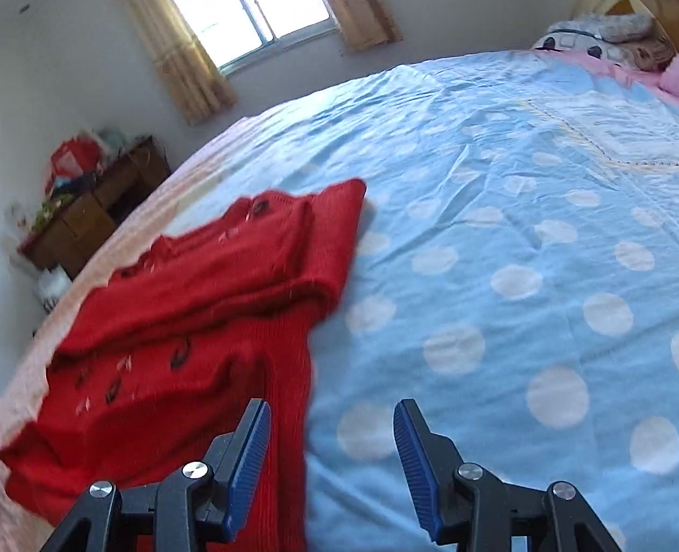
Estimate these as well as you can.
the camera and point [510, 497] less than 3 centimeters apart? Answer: No.
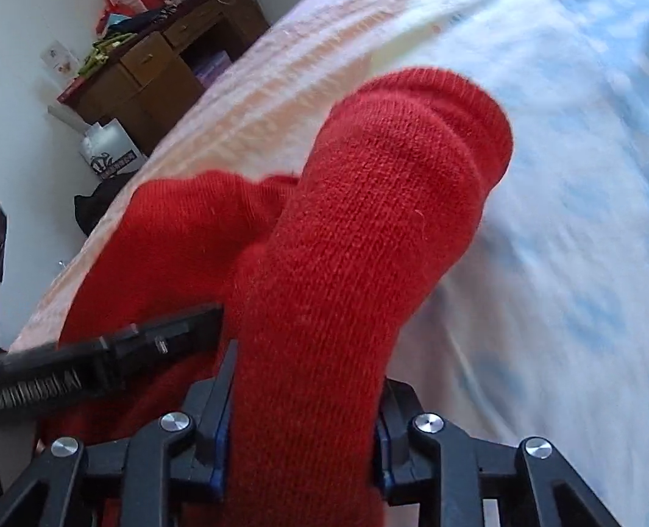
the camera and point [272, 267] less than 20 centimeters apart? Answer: Yes.
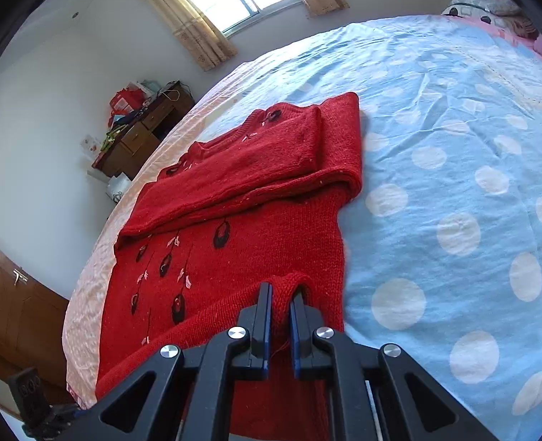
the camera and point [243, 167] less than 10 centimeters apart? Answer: No.
